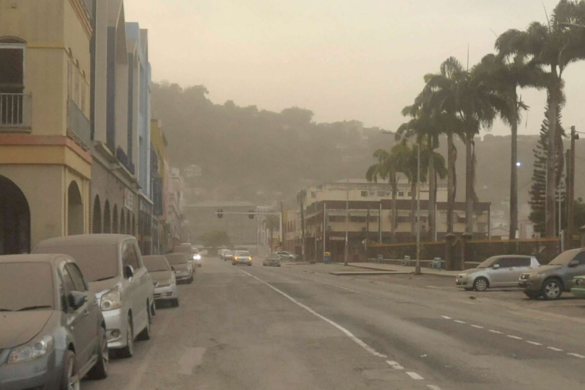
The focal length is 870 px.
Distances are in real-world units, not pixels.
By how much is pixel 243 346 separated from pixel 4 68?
12504mm

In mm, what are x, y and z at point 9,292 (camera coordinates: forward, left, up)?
(9593, 3173, -1095)

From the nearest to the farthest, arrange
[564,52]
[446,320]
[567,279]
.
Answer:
[446,320], [567,279], [564,52]

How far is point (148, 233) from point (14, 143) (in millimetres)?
38315

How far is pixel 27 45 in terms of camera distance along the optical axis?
23191 millimetres

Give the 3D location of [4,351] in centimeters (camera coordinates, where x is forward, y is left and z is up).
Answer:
(825, 278, -151)

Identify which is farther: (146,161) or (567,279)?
(146,161)

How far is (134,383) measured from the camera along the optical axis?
36.7ft

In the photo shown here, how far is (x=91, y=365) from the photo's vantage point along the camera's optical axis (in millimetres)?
10710

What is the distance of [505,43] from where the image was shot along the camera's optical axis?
5522cm

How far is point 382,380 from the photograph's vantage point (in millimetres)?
11266

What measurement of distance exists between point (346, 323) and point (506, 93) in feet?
139

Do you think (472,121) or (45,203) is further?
(472,121)

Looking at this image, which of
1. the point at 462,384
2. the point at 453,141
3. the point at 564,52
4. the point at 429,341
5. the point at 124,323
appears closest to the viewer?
the point at 462,384

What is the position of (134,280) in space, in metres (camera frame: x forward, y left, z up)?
(14.76, 2.71, -1.46)

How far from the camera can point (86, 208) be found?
27.9m

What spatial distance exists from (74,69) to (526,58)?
38.6 metres

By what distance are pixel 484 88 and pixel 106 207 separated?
3554 centimetres

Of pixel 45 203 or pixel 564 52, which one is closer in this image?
pixel 45 203

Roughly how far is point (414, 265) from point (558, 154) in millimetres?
16683

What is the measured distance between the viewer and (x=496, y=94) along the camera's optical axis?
62.7 metres

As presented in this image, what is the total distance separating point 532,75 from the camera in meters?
56.5

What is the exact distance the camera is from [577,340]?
54.5 feet
